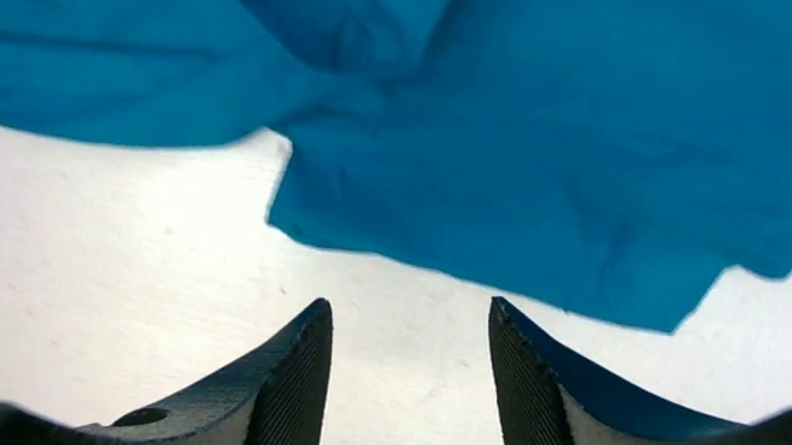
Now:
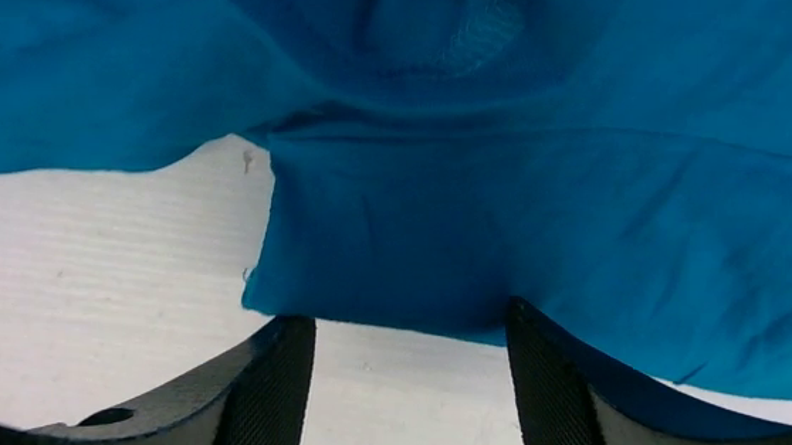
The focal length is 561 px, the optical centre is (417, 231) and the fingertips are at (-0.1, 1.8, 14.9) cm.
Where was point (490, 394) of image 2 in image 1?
[442, 332]
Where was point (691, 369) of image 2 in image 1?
[570, 295]
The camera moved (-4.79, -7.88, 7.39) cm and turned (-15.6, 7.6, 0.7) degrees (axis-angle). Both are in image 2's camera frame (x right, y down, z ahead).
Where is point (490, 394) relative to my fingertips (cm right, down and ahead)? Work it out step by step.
Match in image 1: (442, 332)
Lens distortion: small
With the camera's turn undone = (442, 332) rotated by (15.6, -7.6, -0.7) degrees = (367, 178)
Shift in y = 178 − 394 = -216 px
Pixels from centre = 178 − 231 = -53 px
Depth = (focal length × move down − pixels from centre × move ahead) / shift = (561 × (-7.88) − (-53) × 7.39) / (-216) = (-4420.68 − (-391.67)) / (-216) = -4029.01 / (-216) = 18.7 cm
Right of the camera = (x − centre x) × depth / focal length = (490 − 417) × 18.7 / 561 = 2.4 cm
Down from the camera = (y − centre y) × depth / focal length = (394 − 231) × 18.7 / 561 = 5.4 cm
Offset = (right, down, depth) − fingertips = (2.4, 5.4, 18.7) − (-0.1, 1.8, 14.9) = (2.5, 3.6, 3.8) cm
Between the fingers? no
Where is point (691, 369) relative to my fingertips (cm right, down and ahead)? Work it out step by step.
Match in image 1: (570, 295)
Lens distortion: small
With the camera's turn undone = (570, 295) rotated by (15.6, -7.6, -0.7) degrees = (493, 140)
Shift in y = 140 − 369 = -229 px
Pixels from centre = 140 − 231 = -91 px
Depth = (focal length × move down − pixels from centre × move ahead) / shift = (561 × (-7.88) − (-91) × 7.39) / (-229) = (-4420.68 − (-672.49)) / (-229) = -3748.19 / (-229) = 16.4 cm
Right of the camera = (x − centre x) × depth / focal length = (691 − 417) × 16.4 / 561 = 8.0 cm
Down from the camera = (y − centre y) × depth / focal length = (369 − 231) × 16.4 / 561 = 4.0 cm
Offset = (right, down, depth) − fingertips = (8.0, 4.0, 16.4) − (-0.1, 1.8, 14.9) = (8.1, 2.2, 1.5) cm
Between the fingers? no
